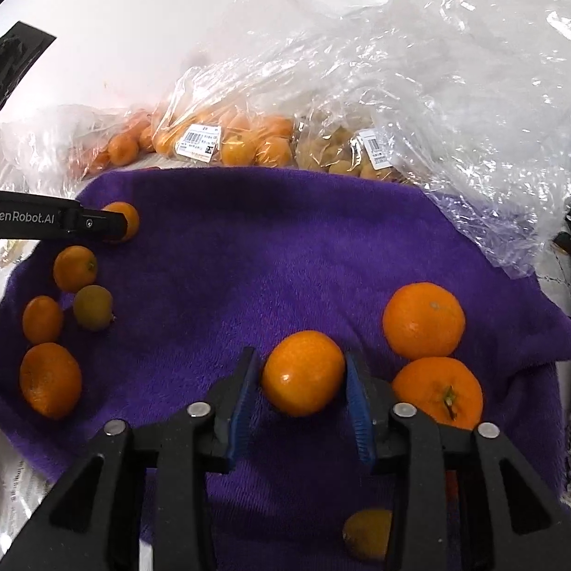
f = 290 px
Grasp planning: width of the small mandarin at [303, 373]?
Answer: 3.5 centimeters.
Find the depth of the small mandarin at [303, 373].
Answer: 10.3 centimeters.
